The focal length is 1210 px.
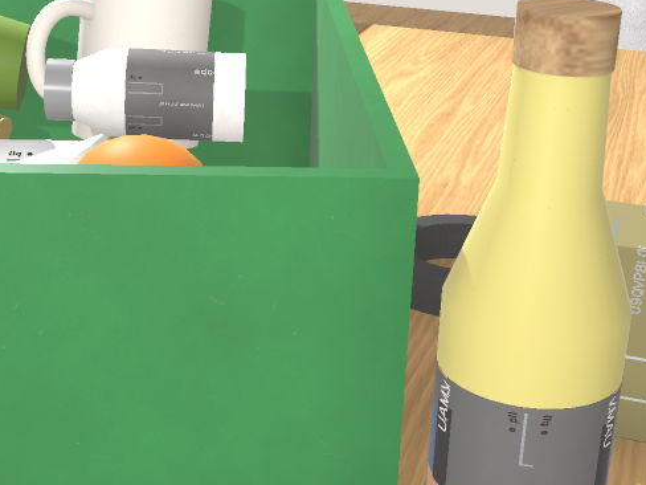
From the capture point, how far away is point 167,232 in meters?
0.392

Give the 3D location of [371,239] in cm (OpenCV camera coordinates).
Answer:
(1.6, -0.1, 39.8)

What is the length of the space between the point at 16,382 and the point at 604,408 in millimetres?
194

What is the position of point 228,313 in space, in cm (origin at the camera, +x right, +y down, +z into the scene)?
(-3.2, 2.4, 40.4)

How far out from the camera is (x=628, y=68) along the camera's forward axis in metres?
1.276

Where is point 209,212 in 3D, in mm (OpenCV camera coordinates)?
(-37, -10, 390)

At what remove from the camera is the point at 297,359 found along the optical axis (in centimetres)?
41.3

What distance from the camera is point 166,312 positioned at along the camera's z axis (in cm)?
40.3

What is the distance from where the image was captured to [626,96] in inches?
46.00

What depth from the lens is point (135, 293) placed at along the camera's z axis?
0.399 meters

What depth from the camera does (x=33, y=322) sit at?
1.315 ft

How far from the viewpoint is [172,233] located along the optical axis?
39.2 cm

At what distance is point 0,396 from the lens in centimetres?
41.0

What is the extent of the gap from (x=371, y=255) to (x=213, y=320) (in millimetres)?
57
